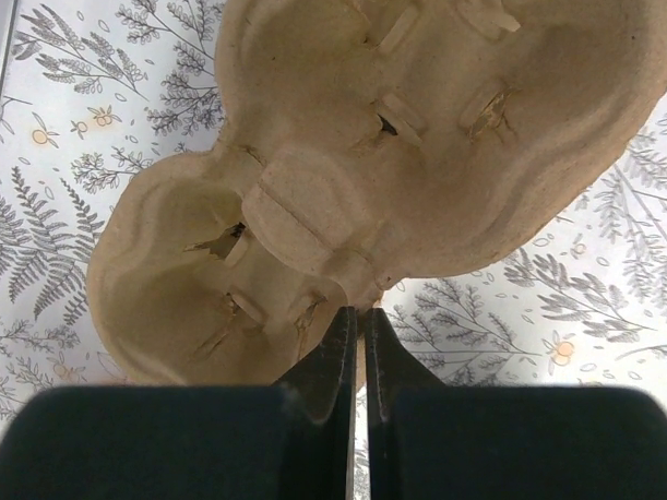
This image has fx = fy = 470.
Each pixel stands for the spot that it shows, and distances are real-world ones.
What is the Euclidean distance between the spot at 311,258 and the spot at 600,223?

21.3 centimeters

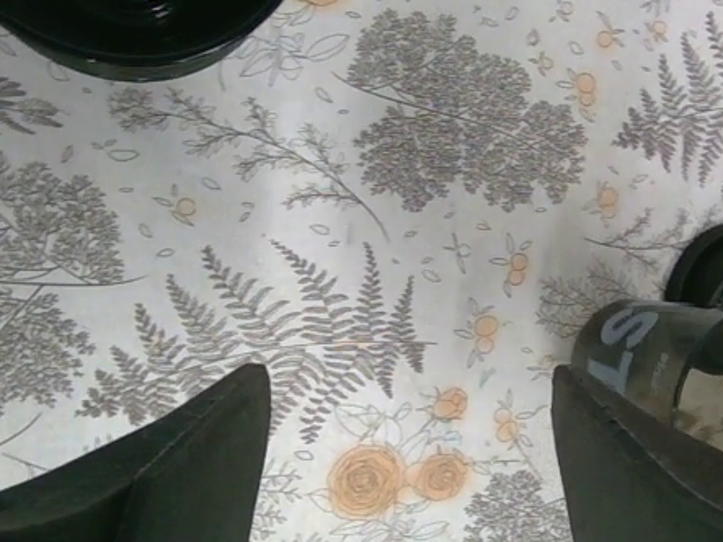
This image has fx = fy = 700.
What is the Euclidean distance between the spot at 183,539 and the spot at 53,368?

23.1 centimeters

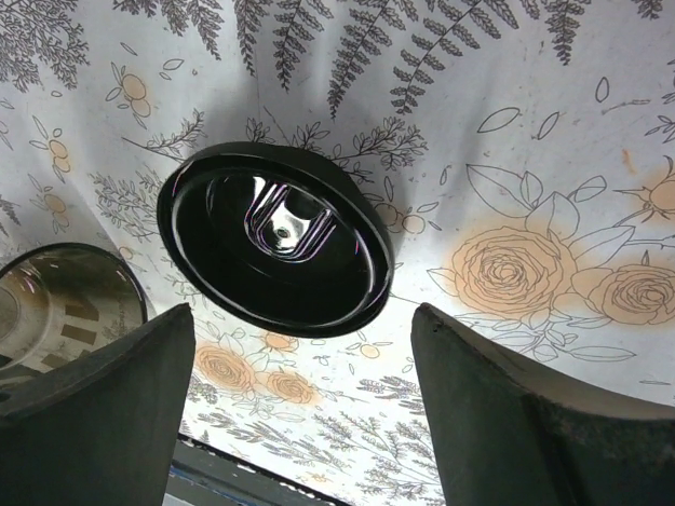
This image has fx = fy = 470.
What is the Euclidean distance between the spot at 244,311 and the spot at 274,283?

1.7 centimeters

